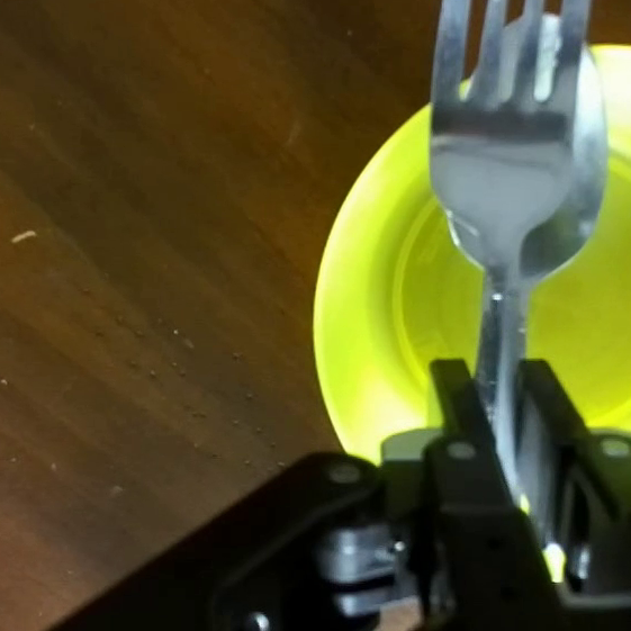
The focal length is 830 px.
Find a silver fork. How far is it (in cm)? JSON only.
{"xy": [521, 131], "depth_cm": 16.0}
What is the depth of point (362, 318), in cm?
21.7
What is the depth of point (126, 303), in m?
0.235
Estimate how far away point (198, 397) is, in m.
0.240
